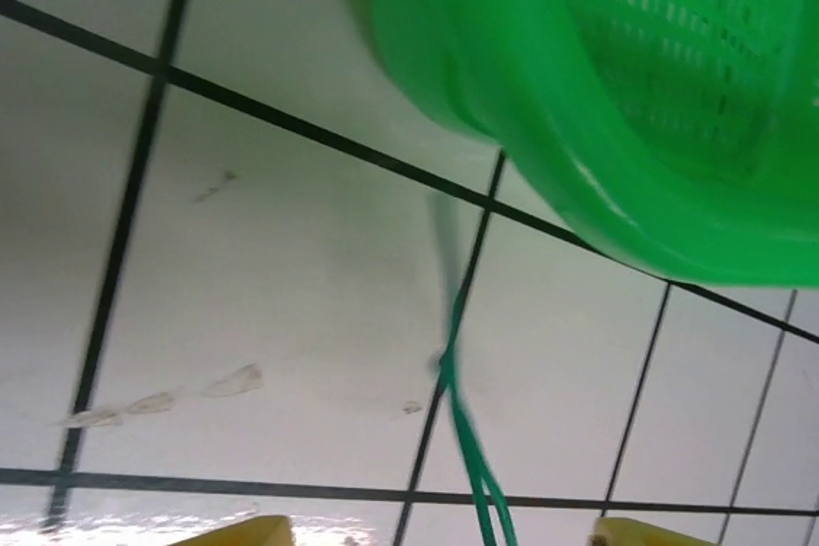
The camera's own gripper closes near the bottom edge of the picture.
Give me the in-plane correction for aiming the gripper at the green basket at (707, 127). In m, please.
Right by 0.109 metres, up by 0.045 metres.
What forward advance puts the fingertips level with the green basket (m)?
Roughly 0.175 metres.
